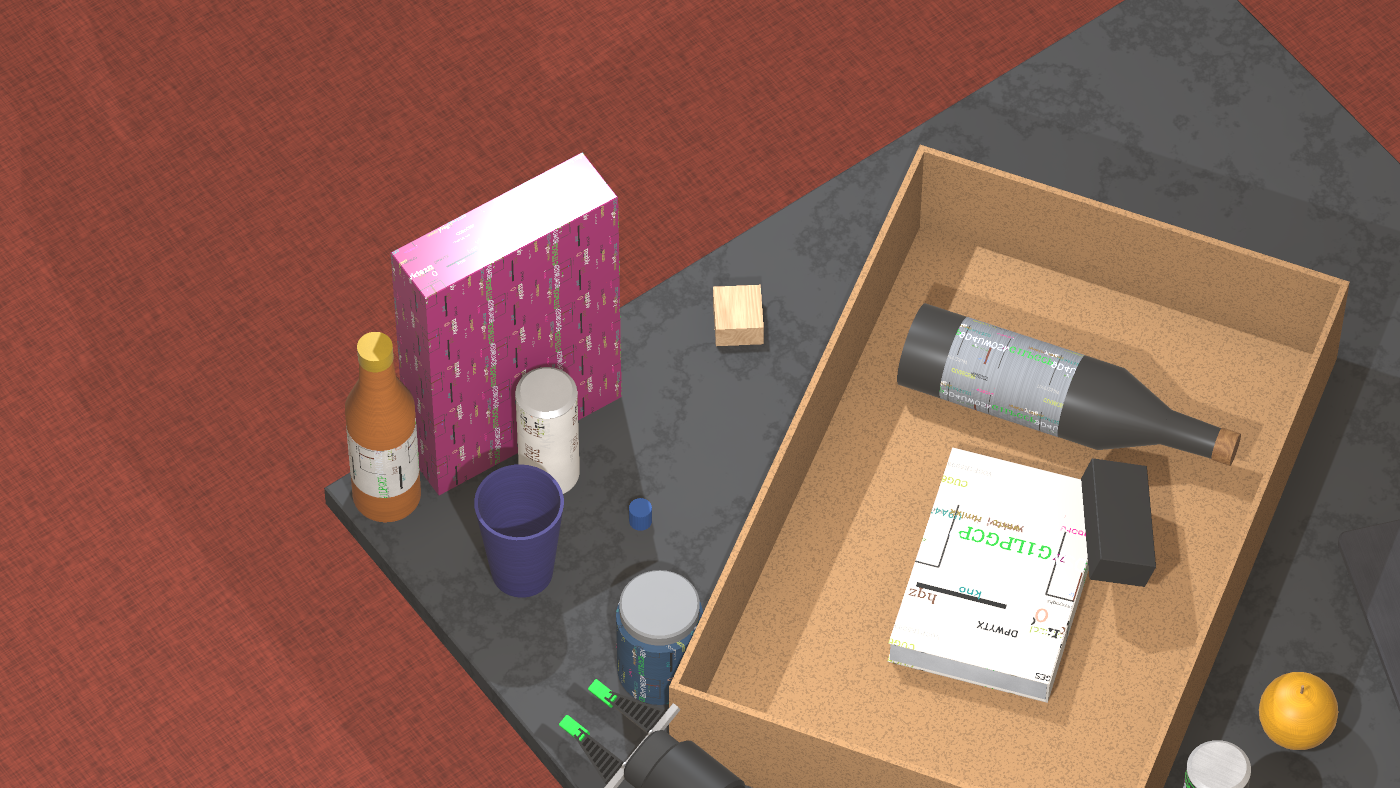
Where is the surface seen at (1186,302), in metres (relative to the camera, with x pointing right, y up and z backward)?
(0.434, 0.082, -5.182)

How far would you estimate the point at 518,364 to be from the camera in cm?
500.3

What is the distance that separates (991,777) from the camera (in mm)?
4934

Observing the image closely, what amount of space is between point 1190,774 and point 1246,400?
1.568 feet

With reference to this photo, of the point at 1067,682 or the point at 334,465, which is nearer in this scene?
the point at 1067,682

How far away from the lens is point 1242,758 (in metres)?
4.793

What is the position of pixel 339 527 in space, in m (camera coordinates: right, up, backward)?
(-0.383, -0.142, -6.169)

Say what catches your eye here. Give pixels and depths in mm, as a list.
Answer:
- can (549, 424): 4990 mm
- cup (520, 527): 5039 mm

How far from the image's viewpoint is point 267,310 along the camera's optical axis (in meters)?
6.322

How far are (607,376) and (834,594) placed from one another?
283mm

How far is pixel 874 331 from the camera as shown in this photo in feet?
17.011

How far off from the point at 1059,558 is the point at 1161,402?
0.175 metres

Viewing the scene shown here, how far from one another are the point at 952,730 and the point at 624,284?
1471 millimetres

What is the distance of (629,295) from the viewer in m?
6.333

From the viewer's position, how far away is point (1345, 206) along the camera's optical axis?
5.264 metres

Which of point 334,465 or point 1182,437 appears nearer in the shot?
point 1182,437

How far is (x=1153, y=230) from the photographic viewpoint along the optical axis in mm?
5113

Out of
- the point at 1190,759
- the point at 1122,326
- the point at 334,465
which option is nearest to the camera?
the point at 1190,759
